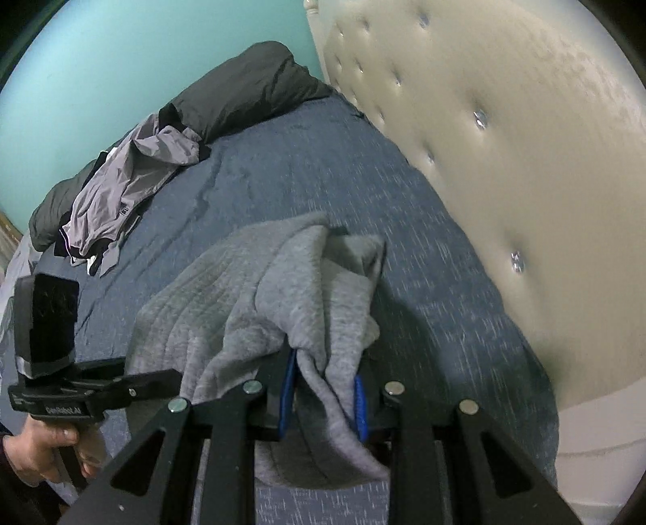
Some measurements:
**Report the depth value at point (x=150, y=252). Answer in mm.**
398 mm

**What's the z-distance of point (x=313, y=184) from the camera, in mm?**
374 mm

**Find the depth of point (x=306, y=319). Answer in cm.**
12.0 cm

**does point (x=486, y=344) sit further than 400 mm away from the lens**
No

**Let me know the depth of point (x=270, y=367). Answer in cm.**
9.8 cm

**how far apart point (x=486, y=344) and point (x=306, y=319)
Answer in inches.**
6.4 in

